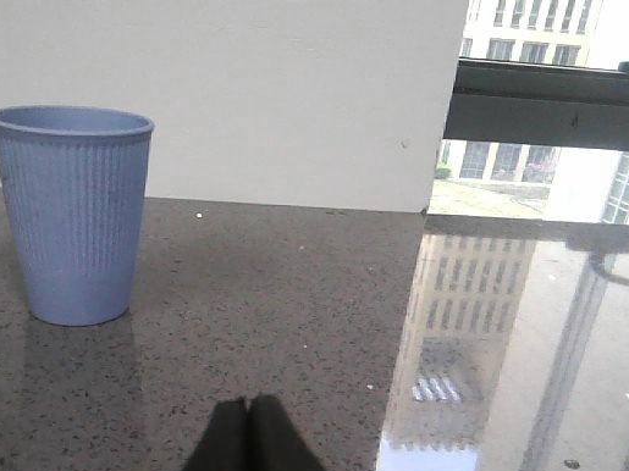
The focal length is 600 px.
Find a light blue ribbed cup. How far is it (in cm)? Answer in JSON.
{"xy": [72, 164], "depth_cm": 28.1}
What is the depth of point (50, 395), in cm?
27.0
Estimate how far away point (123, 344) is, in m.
0.316
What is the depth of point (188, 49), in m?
0.535
